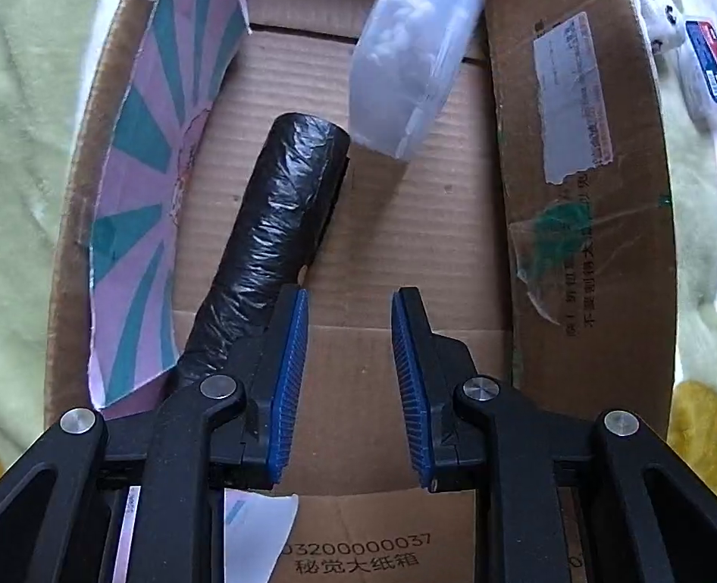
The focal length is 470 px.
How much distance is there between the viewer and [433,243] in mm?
208

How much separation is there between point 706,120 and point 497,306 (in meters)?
0.236

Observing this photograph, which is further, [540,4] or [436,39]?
[540,4]

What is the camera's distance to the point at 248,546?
136 millimetres

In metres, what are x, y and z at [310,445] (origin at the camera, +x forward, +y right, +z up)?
(0.192, -0.020, -0.067)

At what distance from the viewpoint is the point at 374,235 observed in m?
0.203

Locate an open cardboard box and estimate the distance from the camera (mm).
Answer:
(586, 250), 156 mm

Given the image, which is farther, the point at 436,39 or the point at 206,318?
the point at 206,318

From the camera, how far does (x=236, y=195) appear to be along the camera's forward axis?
7.44 inches

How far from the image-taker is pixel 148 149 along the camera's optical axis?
123 mm

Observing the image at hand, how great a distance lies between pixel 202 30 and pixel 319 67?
7.2 cm

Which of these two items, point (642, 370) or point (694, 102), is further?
point (694, 102)

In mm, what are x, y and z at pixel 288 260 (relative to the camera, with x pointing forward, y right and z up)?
(174, -26, 11)

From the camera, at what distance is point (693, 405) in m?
0.231

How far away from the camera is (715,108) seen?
0.792 ft

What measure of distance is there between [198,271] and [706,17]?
387 millimetres

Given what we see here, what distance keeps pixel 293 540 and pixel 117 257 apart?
4.31 inches

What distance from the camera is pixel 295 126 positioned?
176 mm
